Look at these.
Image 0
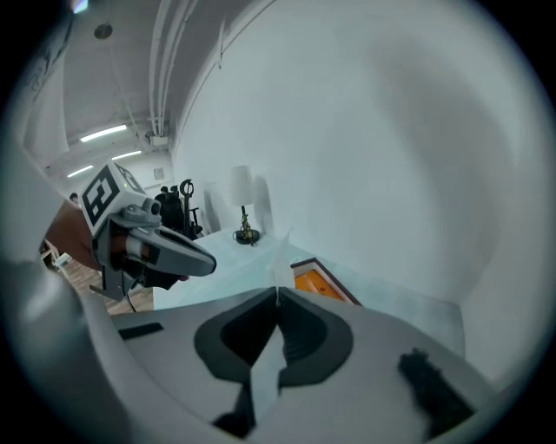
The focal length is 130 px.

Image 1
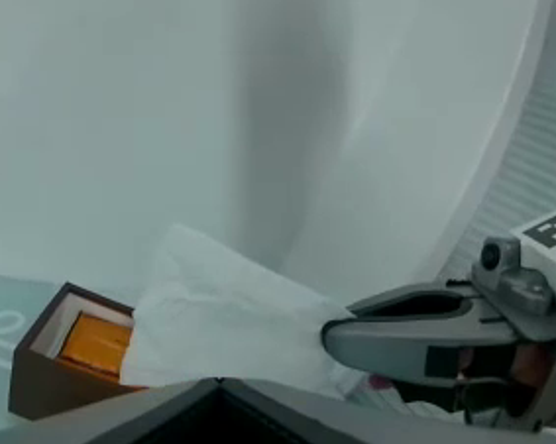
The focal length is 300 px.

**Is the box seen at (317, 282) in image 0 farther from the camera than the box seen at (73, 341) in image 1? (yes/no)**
yes

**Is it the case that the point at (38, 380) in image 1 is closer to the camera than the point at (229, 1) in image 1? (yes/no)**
yes

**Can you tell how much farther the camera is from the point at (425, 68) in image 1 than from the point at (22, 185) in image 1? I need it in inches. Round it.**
12 in

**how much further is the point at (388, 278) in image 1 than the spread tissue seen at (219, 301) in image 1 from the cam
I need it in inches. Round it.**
16 in

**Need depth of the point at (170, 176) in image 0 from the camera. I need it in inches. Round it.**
190 in

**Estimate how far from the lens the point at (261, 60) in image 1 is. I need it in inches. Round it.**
19 in

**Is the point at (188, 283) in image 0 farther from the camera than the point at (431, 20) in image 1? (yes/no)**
no

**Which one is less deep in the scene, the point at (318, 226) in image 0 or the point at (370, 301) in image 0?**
the point at (370, 301) in image 0

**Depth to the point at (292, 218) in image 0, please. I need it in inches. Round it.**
23 in

